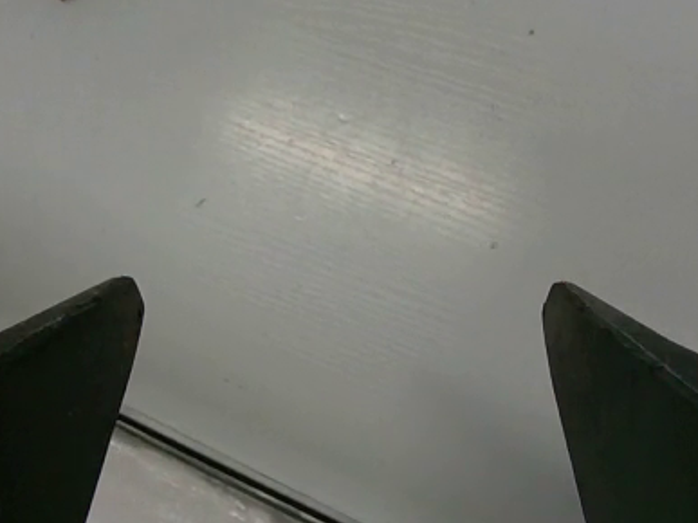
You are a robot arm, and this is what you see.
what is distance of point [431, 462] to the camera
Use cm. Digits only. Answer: 31.4
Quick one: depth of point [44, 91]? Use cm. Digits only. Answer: 38.7
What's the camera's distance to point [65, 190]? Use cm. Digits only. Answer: 38.0
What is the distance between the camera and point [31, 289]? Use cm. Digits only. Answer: 38.3
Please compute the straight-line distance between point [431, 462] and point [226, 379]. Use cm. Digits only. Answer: 10.5
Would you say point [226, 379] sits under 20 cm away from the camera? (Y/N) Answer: N.
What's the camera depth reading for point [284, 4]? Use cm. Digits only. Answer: 34.5
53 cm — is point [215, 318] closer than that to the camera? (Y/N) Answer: Y.
